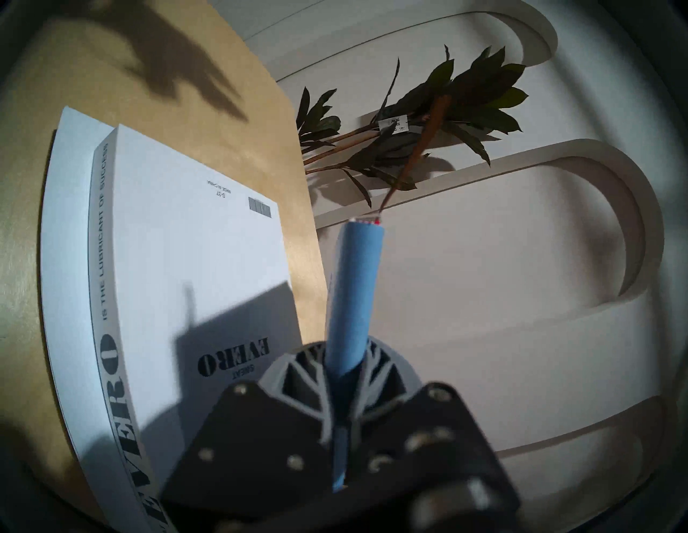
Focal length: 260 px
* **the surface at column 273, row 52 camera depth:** 1728 millimeters.
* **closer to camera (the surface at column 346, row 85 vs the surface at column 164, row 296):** The surface at column 164, row 296.
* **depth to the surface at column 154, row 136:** 194 millimeters.
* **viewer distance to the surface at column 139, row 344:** 107 millimeters.
